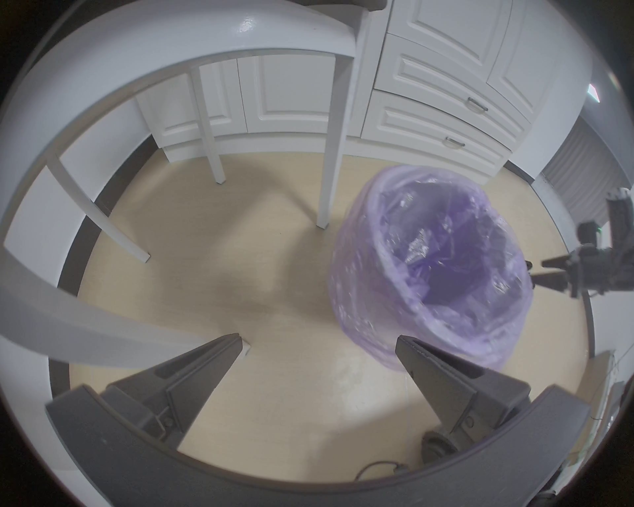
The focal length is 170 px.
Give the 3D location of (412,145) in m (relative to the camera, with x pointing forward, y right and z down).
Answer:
(0.543, 0.373, -0.425)

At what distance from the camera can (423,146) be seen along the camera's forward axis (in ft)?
1.77

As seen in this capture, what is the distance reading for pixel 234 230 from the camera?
409mm

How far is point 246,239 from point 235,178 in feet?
0.85

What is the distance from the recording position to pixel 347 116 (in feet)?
0.67

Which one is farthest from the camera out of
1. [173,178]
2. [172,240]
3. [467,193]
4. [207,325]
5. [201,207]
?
[173,178]

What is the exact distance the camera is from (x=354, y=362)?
288mm

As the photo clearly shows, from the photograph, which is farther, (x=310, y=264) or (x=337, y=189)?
(x=337, y=189)

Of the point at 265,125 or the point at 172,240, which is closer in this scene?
the point at 172,240

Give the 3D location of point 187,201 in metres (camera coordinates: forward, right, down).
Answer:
(0.449, -0.409, -0.168)

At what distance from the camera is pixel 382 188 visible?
0.490 ft

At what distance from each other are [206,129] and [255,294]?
0.43 m

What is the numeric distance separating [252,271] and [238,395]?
0.25 metres

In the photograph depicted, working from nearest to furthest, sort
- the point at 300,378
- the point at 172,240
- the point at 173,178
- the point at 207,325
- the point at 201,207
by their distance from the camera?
the point at 300,378
the point at 207,325
the point at 172,240
the point at 201,207
the point at 173,178

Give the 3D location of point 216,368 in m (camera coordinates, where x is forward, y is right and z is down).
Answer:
(0.064, -0.047, 0.054)

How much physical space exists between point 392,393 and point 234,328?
33.7cm

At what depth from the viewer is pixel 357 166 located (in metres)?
0.58

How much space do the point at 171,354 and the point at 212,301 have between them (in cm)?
14.9

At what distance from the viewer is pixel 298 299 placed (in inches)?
13.41

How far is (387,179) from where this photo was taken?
15.4cm

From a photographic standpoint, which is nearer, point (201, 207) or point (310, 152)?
point (201, 207)

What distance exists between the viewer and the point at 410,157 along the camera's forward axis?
1.969 feet

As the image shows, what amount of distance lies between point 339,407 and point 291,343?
0.507 feet
